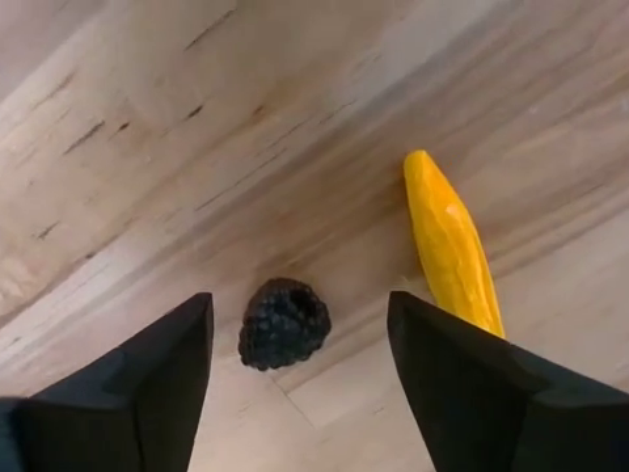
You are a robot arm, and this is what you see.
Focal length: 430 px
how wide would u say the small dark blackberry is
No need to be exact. 0.02 m
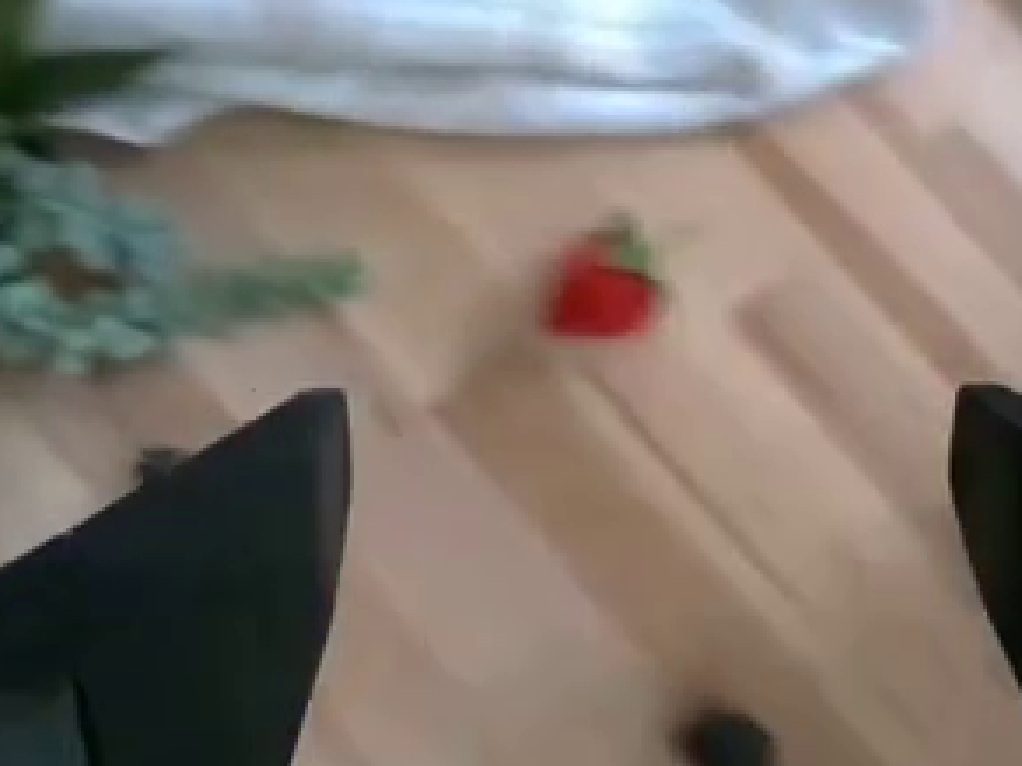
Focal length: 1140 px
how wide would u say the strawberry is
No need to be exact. 0.03 m
